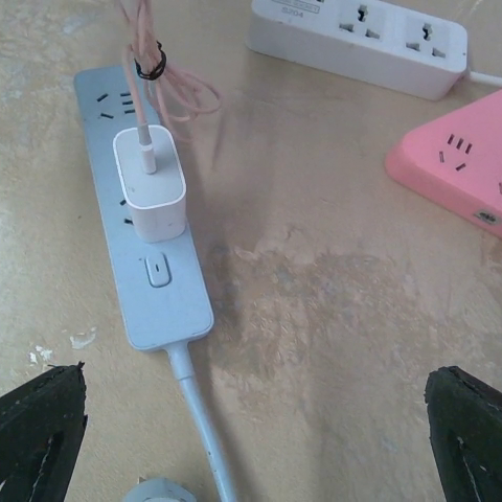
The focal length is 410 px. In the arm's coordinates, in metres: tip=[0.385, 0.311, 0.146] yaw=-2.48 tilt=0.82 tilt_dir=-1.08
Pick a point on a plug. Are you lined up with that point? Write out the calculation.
Plug: at (155, 194)
Going straight down, the gripper lands at: (210, 393)
Gap right in the image ≈ -0.033 m
Gap up in the image ≈ 0.083 m
Image right, in the arm's axes = (cos(yaw), sin(yaw)) = (cos(-2.48), sin(-2.48)) = (-0.789, -0.614)
Image up, in the arm's axes = (-sin(yaw), cos(yaw)) = (0.614, -0.789)
Move = gap right × image right + gap up × image up = -0.033 × (-0.789, -0.614) + 0.083 × (0.614, -0.789) = (0.077, -0.045) m
Goal = tip + move = (0.385, 0.311) + (0.077, -0.045) = (0.462, 0.266) m
Distance to move = √(0.077² + (-0.045)²) = 0.089 m
Lined up (within 0.02 m)? 0.089 ≥ 0.02, so no
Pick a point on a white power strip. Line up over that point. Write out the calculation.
White power strip: at (375, 42)
Going straight down, the gripper lands at: (210, 393)
Gap right in the image ≈ 0.102 m
Gap up in the image ≈ 0.234 m
Image right, in the arm's axes = (cos(yaw), sin(yaw)) = (cos(-2.48), sin(-2.48)) = (-0.789, -0.614)
Image up, in the arm's axes = (-sin(yaw), cos(yaw)) = (0.614, -0.789)
Move = gap right × image right + gap up × image up = 0.102 × (-0.789, -0.614) + 0.234 × (0.614, -0.789) = (0.063, -0.247) m
Goal = tip + move = (0.385, 0.311) + (0.063, -0.247) = (0.448, 0.064) m
Distance to move = √(0.063² + (-0.247)²) = 0.255 m
Lined up before the move (within 0.02 m)? 0.255 ≥ 0.02, so no
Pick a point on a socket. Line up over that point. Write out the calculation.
Socket: at (499, 161)
Going straight down, the gripper lands at: (210, 393)
Gap right in the image ≈ 0.173 m
Gap up in the image ≈ 0.141 m
Image right, in the arm's axes = (cos(yaw), sin(yaw)) = (cos(-2.48), sin(-2.48)) = (-0.789, -0.614)
Image up, in the arm's axes = (-sin(yaw), cos(yaw)) = (0.614, -0.789)
Move = gap right × image right + gap up × image up = 0.173 × (-0.789, -0.614) + 0.141 × (0.614, -0.789) = (-0.050, -0.217) m
Goal = tip + move = (0.385, 0.311) + (-0.050, -0.217) = (0.335, 0.094) m
Distance to move = √((-0.050)² + (-0.217)²) = 0.223 m
Lined up before the move (within 0.02 m)? 0.223 ≥ 0.02, so no
